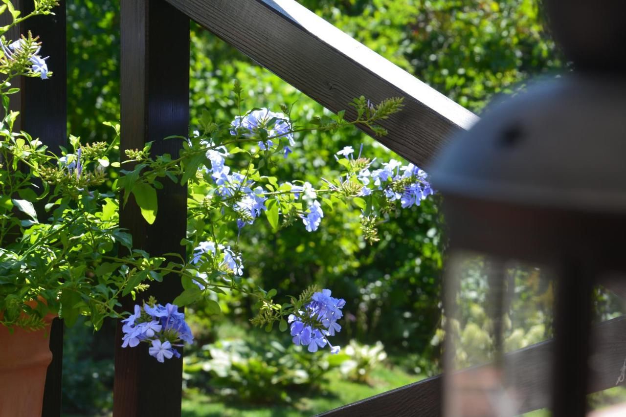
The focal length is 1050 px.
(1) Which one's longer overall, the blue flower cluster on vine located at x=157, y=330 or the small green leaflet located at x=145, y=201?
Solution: the blue flower cluster on vine
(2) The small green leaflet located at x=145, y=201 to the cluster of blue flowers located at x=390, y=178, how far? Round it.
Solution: approximately 1 foot
